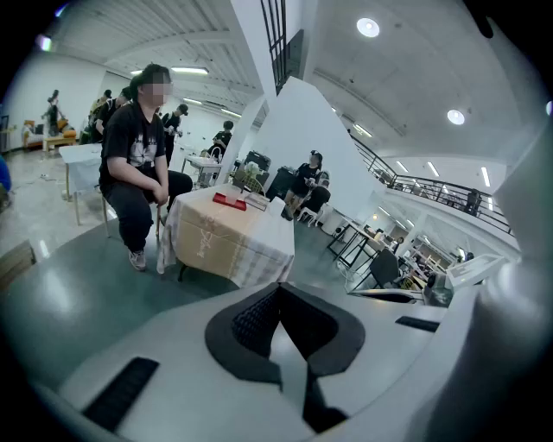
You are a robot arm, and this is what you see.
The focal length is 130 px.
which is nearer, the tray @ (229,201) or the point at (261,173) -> the tray @ (229,201)
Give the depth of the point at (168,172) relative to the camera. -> 2.5 ft
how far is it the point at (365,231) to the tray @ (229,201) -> 8.6 ft
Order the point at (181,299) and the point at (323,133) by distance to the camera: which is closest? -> the point at (181,299)
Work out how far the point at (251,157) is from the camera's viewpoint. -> 9.4 ft
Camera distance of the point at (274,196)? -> 10.5 ft
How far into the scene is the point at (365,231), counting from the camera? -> 7.6 ft
